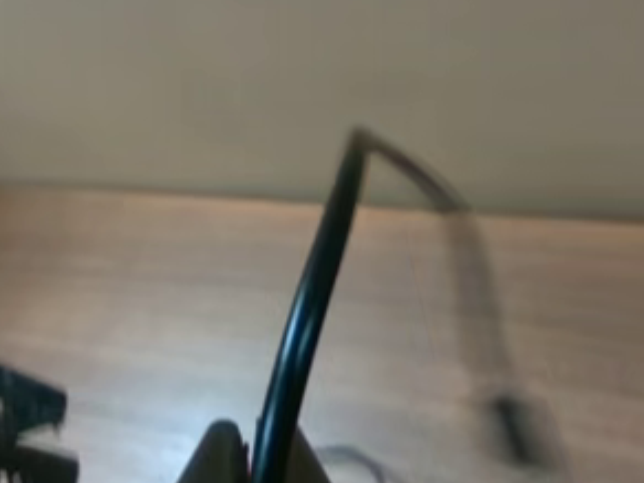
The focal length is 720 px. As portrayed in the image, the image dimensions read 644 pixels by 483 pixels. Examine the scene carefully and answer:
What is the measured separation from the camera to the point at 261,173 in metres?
0.684

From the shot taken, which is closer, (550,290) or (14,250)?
(550,290)

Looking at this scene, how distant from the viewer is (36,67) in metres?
0.661

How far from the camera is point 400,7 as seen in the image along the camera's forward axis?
1.537 ft

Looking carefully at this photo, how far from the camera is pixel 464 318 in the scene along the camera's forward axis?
55.1cm

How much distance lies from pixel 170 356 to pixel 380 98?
0.938 feet

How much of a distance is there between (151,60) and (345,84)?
0.578 feet

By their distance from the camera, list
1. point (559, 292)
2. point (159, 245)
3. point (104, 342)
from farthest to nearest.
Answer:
point (159, 245) > point (104, 342) > point (559, 292)

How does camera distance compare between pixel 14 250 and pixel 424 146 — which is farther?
pixel 14 250

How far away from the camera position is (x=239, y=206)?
2.335 ft

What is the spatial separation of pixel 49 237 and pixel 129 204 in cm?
10.4

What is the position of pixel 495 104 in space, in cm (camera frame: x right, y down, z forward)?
(12.2, -9.8, 51.4)

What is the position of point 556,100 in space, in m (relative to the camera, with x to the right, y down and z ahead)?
(0.157, -0.096, 0.492)

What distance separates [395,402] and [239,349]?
0.480 feet

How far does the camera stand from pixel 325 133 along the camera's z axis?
0.602m

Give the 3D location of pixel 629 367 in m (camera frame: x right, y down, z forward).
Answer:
(0.198, 0.081, 0.489)

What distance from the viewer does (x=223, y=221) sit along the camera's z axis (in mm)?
706

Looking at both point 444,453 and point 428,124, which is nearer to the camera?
point 444,453

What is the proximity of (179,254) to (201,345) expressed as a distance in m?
0.115

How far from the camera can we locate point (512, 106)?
511 mm

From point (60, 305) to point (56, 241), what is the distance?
99 millimetres

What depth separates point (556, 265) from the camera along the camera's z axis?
55.1cm

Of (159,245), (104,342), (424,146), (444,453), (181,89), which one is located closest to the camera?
(444,453)
